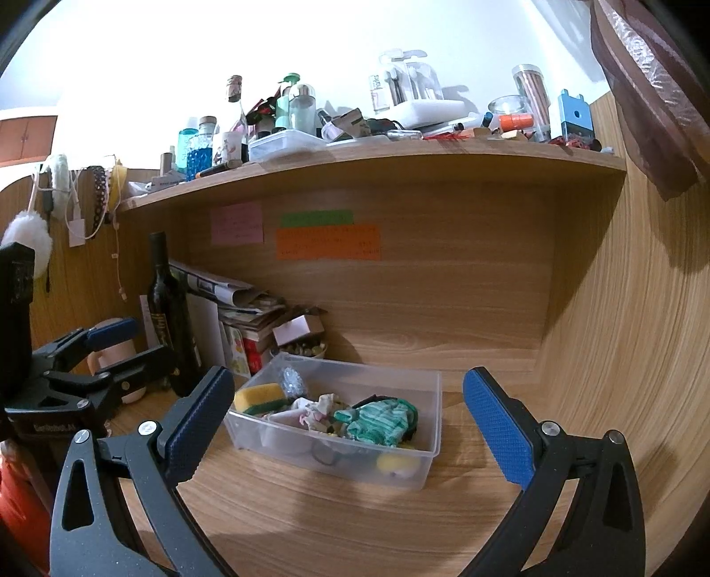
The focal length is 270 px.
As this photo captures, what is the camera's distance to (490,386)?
3.57 inches

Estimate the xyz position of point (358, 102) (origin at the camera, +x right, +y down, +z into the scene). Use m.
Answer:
(0.012, -0.369, 0.419)

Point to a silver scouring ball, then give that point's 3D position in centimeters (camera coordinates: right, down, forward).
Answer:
(291, 383), at (-9.1, 12.6, 39.2)

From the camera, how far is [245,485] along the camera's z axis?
0.26m

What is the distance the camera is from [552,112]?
0.771 ft

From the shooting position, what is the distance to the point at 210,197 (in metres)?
0.40

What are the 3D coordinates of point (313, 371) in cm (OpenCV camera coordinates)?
(-6.2, 11.8, 43.2)

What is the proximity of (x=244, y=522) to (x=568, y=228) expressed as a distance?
600 millimetres

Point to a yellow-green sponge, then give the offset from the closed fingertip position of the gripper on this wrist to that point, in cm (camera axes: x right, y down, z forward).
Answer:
(258,396), offset (-11.5, 8.3, 17.7)

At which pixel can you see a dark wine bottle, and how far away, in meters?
[171,320], 0.383 meters

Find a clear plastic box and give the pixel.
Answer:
(433, 400)

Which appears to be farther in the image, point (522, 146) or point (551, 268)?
point (551, 268)

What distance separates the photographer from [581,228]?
0.28 meters

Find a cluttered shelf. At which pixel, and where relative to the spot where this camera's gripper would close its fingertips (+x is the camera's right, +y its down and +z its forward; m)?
[377, 156], offset (0.024, -0.173, 0.106)

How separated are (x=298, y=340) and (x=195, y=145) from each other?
38.6 cm

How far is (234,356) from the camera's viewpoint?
1.644 ft

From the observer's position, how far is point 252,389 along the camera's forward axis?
31.1 cm

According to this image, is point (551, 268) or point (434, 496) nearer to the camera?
point (434, 496)

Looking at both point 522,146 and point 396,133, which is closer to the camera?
point 522,146

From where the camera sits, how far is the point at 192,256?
602 mm

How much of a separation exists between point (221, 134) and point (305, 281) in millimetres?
322

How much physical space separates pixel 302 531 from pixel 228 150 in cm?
46.8

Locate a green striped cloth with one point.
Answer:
[377, 422]
